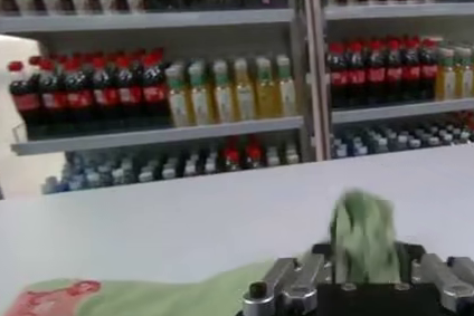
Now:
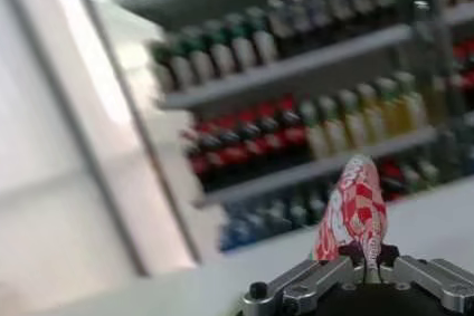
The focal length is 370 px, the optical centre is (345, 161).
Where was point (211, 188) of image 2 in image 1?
[38, 134]
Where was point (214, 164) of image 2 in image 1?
[45, 107]
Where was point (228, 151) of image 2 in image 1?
[68, 96]
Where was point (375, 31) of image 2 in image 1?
[259, 7]
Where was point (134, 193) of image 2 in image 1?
out of view
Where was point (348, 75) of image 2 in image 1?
[233, 46]
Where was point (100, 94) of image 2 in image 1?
out of view
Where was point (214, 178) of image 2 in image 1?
[42, 122]
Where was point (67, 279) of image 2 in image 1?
out of view
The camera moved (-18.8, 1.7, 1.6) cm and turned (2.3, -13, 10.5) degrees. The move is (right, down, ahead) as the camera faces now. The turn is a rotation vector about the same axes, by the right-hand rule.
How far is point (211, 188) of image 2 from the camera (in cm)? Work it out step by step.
Same point in image 1: (38, 134)
Lens distortion: small
Corrected for the turn = (38, 134) rotated by (-2.3, 13, -10.5) degrees = (160, 193)
Shift in x = 160 - 211 = -51 px
Pixels from centre = 160 - 345 = -185 px
Depth = (focal length · move right - pixels from centre · move ahead) / shift = (370 · (-18.8) - (-185) · 1.6) / (-51) = (-6956 - (-296)) / (-51) = -6660 / (-51) = 130.6 cm
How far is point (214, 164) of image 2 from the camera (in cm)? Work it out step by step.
Same point in image 1: (45, 107)
Lens distortion: small
Corrected for the turn = (45, 107) rotated by (-2.3, 13, -10.5) degrees = (162, 169)
Shift in x = 162 - 214 = -52 px
Pixels from centre = 162 - 345 = -183 px
Depth = (focal length · move right - pixels from centre · move ahead) / shift = (370 · (-18.8) - (-183) · 1.6) / (-52) = (-6956 - (-292.8)) / (-52) = -6663.2 / (-52) = 128.1 cm
